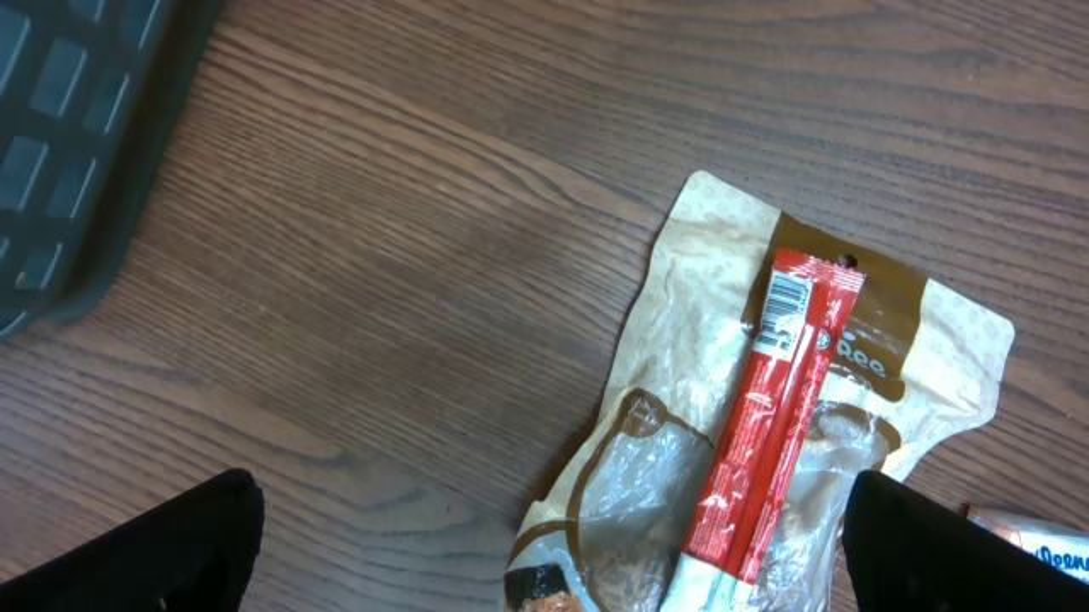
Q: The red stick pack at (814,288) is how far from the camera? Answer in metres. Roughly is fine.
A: 0.21
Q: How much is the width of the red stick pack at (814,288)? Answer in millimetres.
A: 28
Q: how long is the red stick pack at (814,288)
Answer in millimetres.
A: 123
